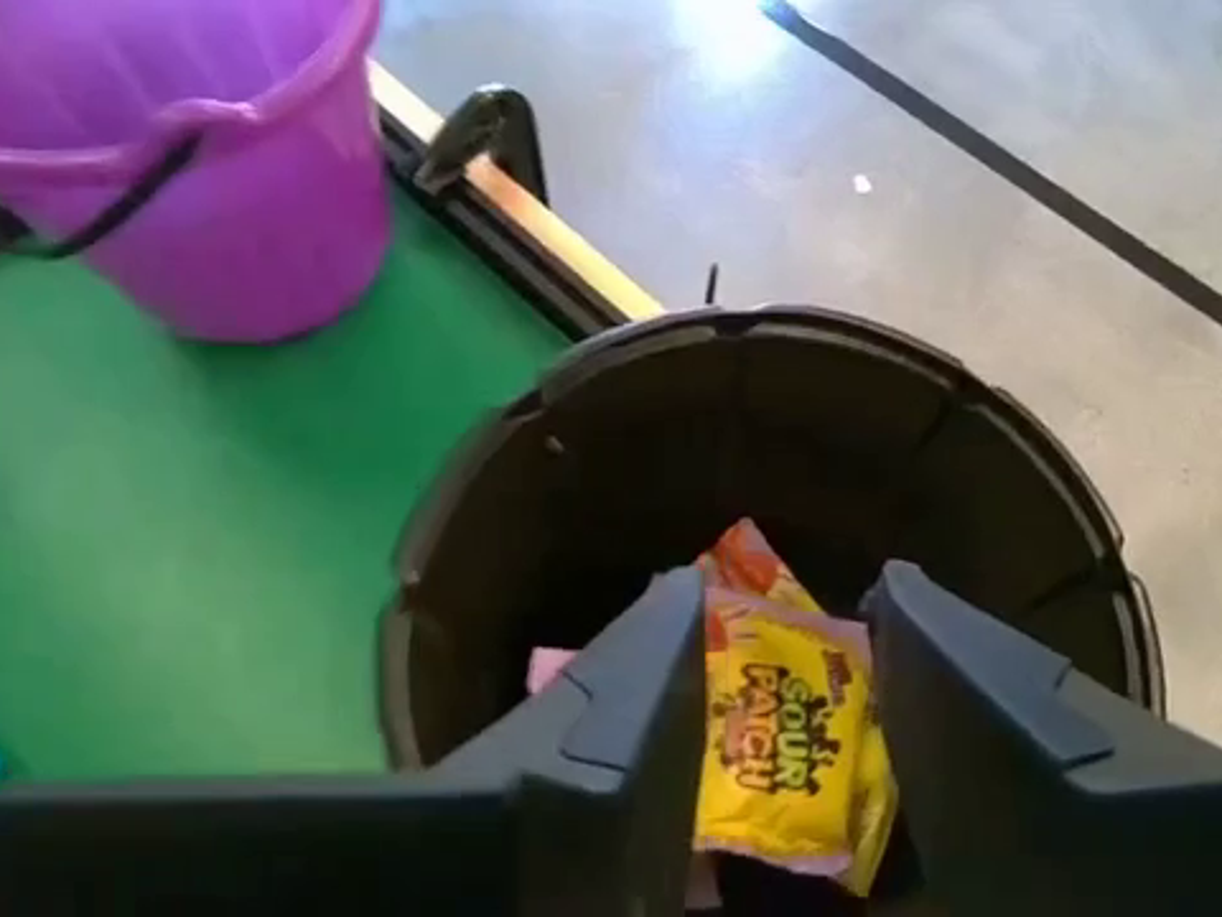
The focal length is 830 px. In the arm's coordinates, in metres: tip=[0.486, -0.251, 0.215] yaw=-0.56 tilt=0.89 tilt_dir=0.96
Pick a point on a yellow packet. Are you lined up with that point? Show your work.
Yellow packet: pixel (780, 727)
Going straight down, the gripper lands at: (721, 794)
Gap right in the picture ≈ 0.019 m
Gap up in the picture ≈ 0.020 m
Picture right, in the arm's axes = (cos(yaw), sin(yaw)) = (cos(-0.56), sin(-0.56)) = (0.847, -0.531)
Picture up, in the arm's axes = (-sin(yaw), cos(yaw)) = (0.531, 0.847)
Move = gap right × picture right + gap up × picture up = 0.019 × (0.847, -0.531) + 0.020 × (0.531, 0.847) = (0.027, 0.007) m
Target = tip + move = (0.486, -0.251) + (0.027, 0.007) = (0.513, -0.244) m
Distance to move = √(0.027² + 0.007²) = 0.028 m
Lined up (within 0.02 m)? 0.028 ≥ 0.02, so no
